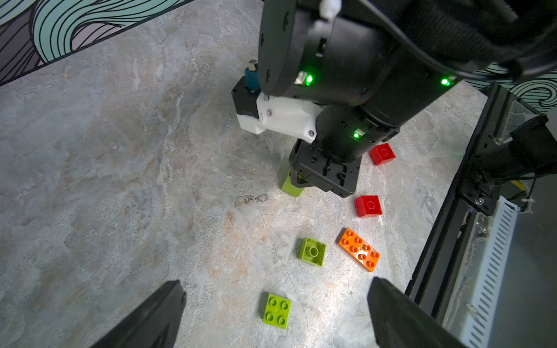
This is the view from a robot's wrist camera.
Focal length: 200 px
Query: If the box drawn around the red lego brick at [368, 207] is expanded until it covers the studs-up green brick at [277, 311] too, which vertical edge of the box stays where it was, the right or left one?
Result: Right
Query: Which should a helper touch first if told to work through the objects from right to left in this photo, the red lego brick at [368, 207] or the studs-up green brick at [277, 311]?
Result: The red lego brick
